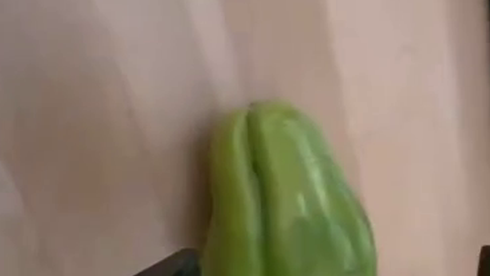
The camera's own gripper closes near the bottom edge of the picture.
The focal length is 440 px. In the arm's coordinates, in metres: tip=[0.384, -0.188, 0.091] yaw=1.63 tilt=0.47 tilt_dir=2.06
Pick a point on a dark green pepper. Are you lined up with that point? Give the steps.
Dark green pepper: at (288, 260)
Going straight down, the gripper lands at: (266, 231)
Gap right in the image ≈ 0.006 m
Gap up in the image ≈ -0.010 m
Image right, in the arm's axes = (cos(yaw), sin(yaw)) = (cos(1.63), sin(1.63)) = (-0.059, 0.998)
Image up, in the arm's axes = (-sin(yaw), cos(yaw)) = (-0.998, -0.059)
Move = gap right · image right + gap up · image up = 0.006 · (-0.059, 0.998) + (-0.010) · (-0.998, -0.059) = (0.010, 0.007) m
Goal = tip + move = (0.384, -0.188) + (0.010, 0.007) = (0.394, -0.181) m
Distance to move = √(0.010² + 0.007²) = 0.012 m
Lined up (within 0.02 m)? 0.012 < 0.02, so yes
